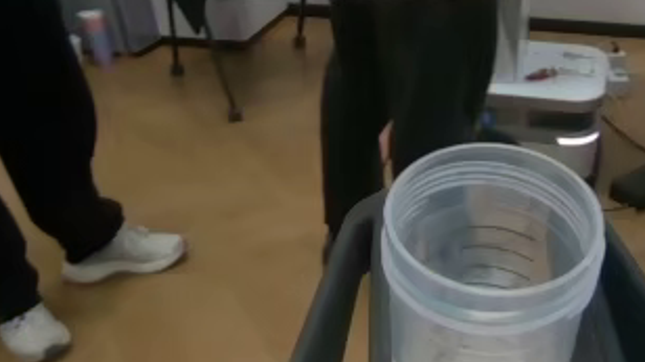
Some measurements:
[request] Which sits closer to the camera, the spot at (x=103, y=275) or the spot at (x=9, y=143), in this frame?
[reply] the spot at (x=9, y=143)
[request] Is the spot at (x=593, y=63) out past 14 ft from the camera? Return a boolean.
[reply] false
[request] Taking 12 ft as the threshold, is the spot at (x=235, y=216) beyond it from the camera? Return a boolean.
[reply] false
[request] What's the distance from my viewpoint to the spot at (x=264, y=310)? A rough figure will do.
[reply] 5 ft
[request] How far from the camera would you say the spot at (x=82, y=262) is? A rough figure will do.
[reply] 5 ft
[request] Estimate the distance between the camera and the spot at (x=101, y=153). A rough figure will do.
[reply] 8 ft
